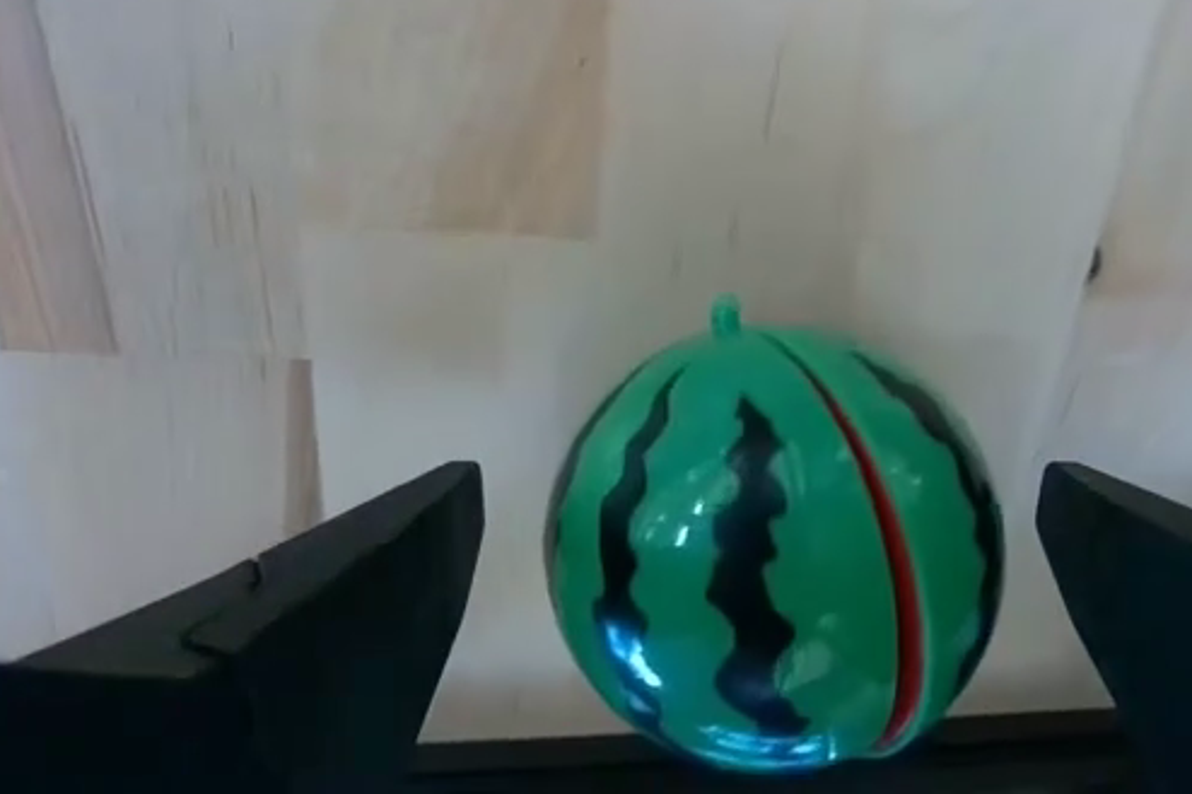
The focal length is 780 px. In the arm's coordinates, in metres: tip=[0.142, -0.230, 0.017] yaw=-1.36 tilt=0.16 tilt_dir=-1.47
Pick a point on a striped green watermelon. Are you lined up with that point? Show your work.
Striped green watermelon: at (770, 556)
Where the gripper would land: (780, 502)
Gap right in the picture ≈ -0.005 m
Gap up in the picture ≈ 0.003 m
Picture right, in the arm's axes = (cos(yaw), sin(yaw)) = (cos(-1.36), sin(-1.36)) = (0.209, -0.978)
Picture up, in the arm's axes = (-sin(yaw), cos(yaw)) = (0.978, 0.209)
Move = gap right · picture right + gap up · picture up = -0.005 · (0.209, -0.978) + 0.003 · (0.978, 0.209) = (0.002, 0.006) m
Goal = tip + move = (0.142, -0.230) + (0.002, 0.006) = (0.144, -0.224) m
Distance to move = √(0.002² + 0.006²) = 0.006 m
Lined up (within 0.02 m)? 0.006 < 0.02, so yes
